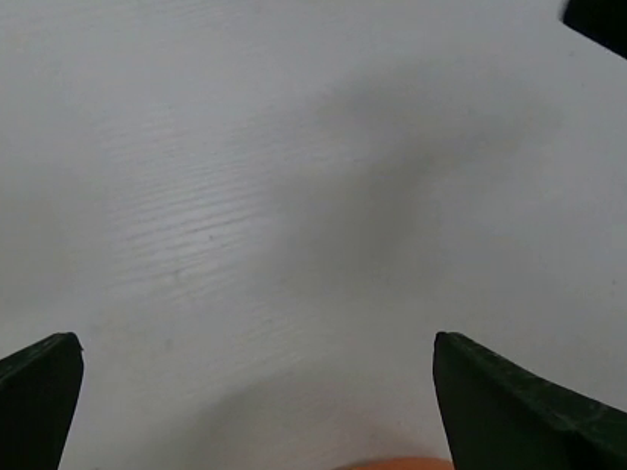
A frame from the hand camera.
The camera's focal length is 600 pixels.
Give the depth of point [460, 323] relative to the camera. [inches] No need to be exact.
13 inches

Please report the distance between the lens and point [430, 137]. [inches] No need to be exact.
13 inches

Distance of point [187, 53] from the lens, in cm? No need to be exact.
30 centimeters

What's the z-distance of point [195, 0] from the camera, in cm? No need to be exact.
31 centimeters

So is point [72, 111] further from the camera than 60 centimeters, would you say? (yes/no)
No

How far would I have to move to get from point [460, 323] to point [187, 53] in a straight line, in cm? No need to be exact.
20 centimeters

